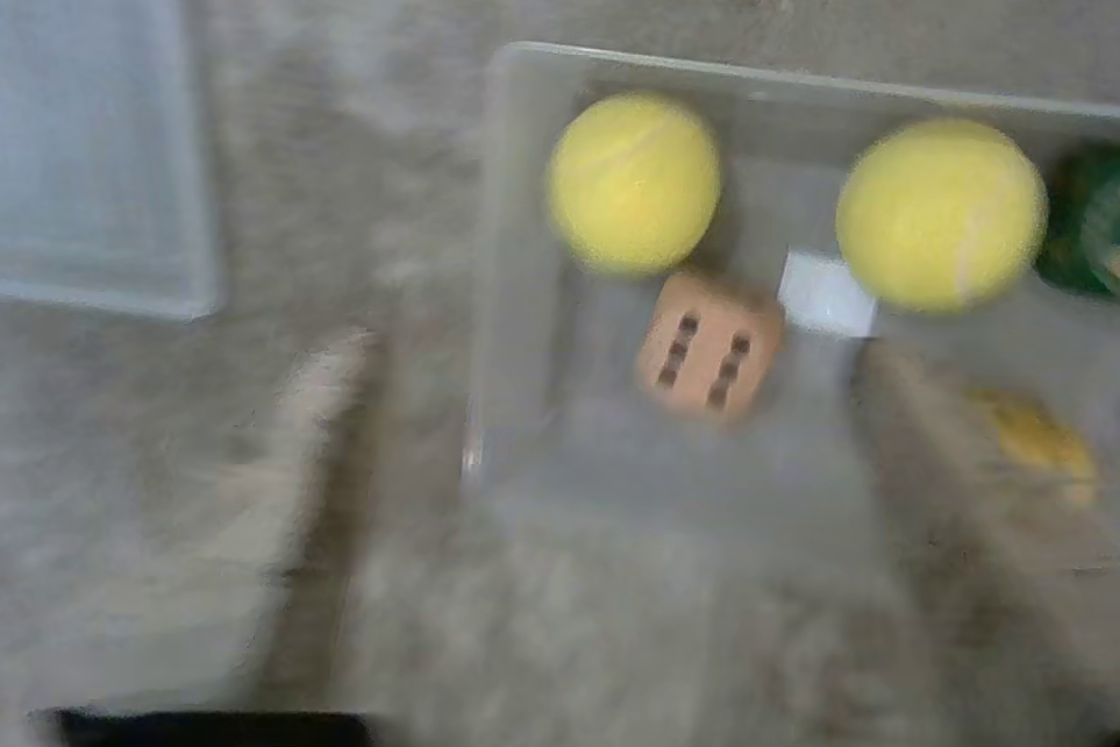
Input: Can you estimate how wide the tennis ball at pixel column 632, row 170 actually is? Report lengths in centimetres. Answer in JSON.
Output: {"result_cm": 6.8}
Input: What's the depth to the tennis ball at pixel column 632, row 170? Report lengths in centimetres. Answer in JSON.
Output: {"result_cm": 27.9}
